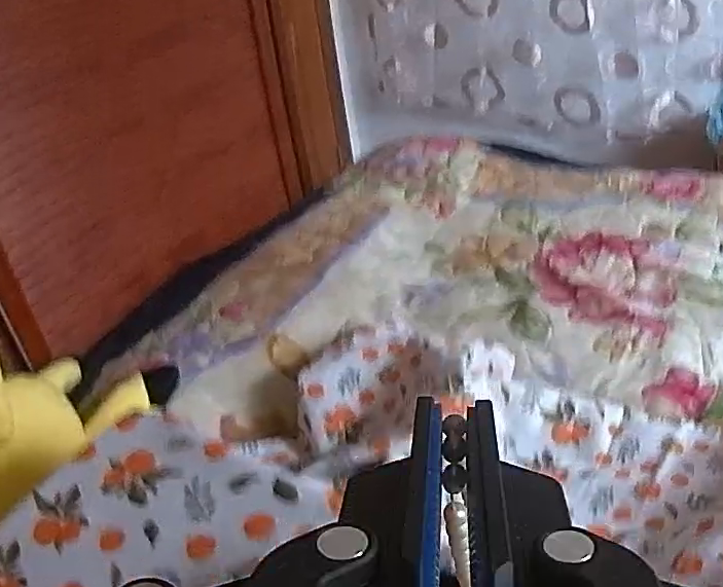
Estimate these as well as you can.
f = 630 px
Subtracting the depth of the point at [229, 411] from that of the point at [272, 262] gives 27.7cm.
Subtracting the depth of the point at [403, 523] from that of the point at [666, 153] gives 172.0cm.
Subtracting the depth of the point at [671, 390] from that of the point at [249, 319] gives 20.1cm.
